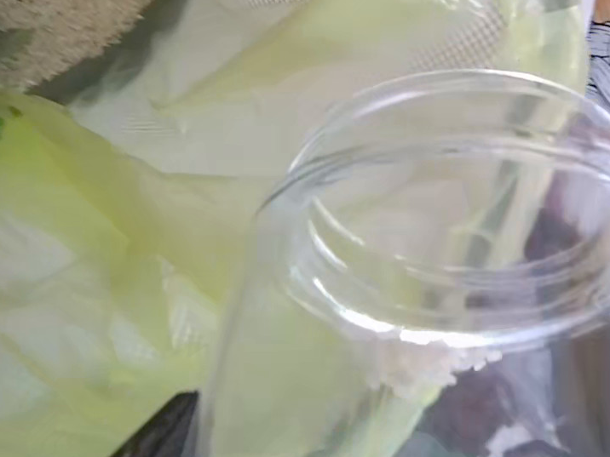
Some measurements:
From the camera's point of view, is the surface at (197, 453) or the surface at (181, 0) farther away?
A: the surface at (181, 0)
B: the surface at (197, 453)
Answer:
A
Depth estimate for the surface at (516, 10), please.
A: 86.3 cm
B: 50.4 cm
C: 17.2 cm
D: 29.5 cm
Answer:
C
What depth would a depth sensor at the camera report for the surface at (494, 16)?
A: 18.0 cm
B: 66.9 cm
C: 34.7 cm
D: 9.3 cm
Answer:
A
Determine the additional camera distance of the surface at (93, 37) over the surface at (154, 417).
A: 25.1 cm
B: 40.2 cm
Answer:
A
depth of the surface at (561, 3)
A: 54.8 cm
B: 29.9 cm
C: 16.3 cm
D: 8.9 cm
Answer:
C
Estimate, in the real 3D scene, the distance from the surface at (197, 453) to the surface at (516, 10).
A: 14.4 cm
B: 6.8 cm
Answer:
A
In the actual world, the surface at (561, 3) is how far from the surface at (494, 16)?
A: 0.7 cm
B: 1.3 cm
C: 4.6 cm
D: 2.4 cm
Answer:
D
